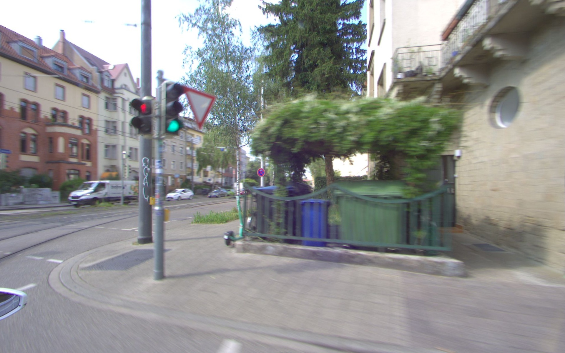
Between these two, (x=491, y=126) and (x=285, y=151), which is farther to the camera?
(x=491, y=126)

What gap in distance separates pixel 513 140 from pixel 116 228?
12358 mm

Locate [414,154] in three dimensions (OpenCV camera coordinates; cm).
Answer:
(223, -45, 488)

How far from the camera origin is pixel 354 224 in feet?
17.8

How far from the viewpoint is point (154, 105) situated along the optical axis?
4.56 metres

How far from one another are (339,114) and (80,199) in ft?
84.2

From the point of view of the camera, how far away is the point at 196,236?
8572mm

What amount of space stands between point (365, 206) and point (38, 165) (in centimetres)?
4006

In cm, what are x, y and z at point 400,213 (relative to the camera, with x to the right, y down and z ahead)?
(211, 54, 518)

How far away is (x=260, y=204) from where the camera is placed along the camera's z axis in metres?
6.12

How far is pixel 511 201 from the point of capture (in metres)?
6.46

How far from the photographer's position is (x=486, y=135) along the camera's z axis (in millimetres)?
7477

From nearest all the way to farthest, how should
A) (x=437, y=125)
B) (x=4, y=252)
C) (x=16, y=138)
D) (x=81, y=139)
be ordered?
1. (x=437, y=125)
2. (x=4, y=252)
3. (x=16, y=138)
4. (x=81, y=139)

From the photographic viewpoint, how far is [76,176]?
33972mm

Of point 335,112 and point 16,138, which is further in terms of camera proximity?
point 16,138

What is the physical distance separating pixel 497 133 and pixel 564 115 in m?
2.16

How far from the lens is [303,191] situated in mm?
8193

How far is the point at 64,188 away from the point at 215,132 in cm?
2766

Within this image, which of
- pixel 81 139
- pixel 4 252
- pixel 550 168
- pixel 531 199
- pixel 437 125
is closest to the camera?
pixel 437 125

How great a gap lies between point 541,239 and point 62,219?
17182mm

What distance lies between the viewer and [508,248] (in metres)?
6.52

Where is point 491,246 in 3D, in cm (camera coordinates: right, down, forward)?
(501, 149, 692)

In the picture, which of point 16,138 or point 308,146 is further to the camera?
point 16,138
